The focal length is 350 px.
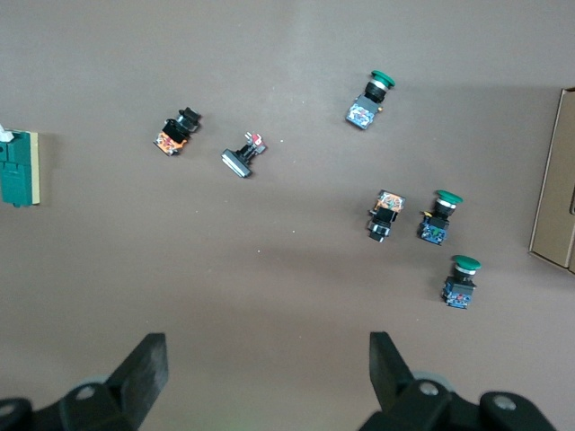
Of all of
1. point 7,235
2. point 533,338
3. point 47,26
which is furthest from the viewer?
point 7,235

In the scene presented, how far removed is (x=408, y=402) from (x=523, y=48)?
0.567 m

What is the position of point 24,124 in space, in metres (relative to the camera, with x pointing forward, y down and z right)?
(0.570, -0.153, -0.440)

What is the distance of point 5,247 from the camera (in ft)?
2.041

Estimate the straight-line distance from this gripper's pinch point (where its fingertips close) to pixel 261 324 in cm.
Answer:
46.6

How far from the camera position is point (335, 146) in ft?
1.756

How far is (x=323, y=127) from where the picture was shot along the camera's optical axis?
53.1 cm

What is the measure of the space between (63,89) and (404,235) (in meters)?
0.596

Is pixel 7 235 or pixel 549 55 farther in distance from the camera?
pixel 7 235

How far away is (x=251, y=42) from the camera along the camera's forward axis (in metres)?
0.514

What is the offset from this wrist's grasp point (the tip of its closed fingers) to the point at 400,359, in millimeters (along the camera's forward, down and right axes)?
(-41, -9, 50)

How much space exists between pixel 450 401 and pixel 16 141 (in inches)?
26.26

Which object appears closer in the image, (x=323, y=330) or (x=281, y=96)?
(x=281, y=96)

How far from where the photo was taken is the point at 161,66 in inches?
20.98

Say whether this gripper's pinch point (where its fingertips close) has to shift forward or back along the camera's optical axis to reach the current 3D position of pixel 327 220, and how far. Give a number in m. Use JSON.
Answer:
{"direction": "forward", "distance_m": 0.397}

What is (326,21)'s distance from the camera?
0.500m

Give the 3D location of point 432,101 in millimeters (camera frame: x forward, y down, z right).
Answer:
(510, -171, 210)

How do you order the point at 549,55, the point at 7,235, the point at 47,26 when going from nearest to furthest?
the point at 549,55
the point at 47,26
the point at 7,235

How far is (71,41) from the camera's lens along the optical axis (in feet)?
1.760

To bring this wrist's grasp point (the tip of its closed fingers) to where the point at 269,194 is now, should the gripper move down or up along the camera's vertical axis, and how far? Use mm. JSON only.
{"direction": "up", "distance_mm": 96}

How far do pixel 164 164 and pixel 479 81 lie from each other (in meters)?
0.495

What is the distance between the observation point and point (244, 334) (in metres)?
0.617

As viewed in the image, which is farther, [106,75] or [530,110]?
[106,75]

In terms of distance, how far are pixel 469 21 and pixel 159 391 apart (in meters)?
0.576

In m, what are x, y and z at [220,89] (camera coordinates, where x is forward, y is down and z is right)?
(0.532, -0.196, -0.107)

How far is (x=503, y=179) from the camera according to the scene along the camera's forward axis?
1.718ft

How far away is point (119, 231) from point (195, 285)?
161 millimetres
